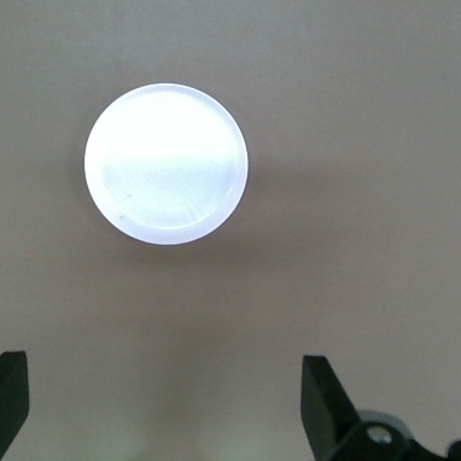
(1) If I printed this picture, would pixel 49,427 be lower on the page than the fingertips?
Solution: Yes.
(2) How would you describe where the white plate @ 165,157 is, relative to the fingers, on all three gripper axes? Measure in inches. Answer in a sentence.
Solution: You'd move 1.0 in to the left, 2.4 in up and 15.2 in forward.
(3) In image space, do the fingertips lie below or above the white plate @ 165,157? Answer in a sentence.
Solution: In the image, the fingertips are below the white plate @ 165,157.
